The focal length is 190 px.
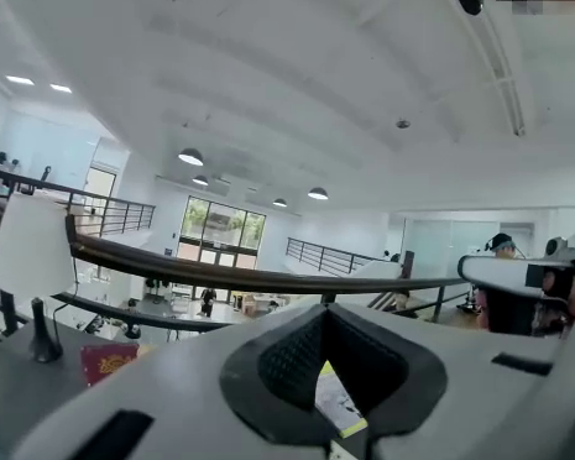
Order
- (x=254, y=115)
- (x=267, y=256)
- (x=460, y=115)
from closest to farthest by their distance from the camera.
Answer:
(x=460, y=115), (x=254, y=115), (x=267, y=256)

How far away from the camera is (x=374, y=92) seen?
2297 millimetres

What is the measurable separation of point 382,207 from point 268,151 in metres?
3.358

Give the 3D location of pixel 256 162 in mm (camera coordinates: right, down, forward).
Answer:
(-968, -2009, 5448)

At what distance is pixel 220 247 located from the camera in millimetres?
6840

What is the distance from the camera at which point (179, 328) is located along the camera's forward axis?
1.998 feet

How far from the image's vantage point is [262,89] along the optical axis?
116.28 inches

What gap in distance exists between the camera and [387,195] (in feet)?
13.254

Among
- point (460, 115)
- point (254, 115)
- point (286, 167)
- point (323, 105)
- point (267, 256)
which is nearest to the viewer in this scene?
point (460, 115)

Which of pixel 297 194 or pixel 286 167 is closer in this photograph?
pixel 286 167

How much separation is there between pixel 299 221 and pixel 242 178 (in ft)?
8.502

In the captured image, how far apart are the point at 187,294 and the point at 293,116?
6.569m

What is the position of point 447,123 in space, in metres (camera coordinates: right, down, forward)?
(2.739, -1.868, 2.219)

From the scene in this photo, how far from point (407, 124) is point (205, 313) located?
685.3 cm

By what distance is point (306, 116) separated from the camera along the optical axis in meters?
3.451

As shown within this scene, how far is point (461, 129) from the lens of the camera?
2.167 meters

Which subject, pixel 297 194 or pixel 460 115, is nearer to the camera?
pixel 460 115

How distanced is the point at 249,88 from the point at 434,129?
3619mm

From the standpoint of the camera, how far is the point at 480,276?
0.111 metres

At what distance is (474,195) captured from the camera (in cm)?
234.0

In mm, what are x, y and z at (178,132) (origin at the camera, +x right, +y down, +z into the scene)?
(-2953, -2461, 4343)

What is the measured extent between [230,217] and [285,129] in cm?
404.2

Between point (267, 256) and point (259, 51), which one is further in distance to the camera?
point (267, 256)
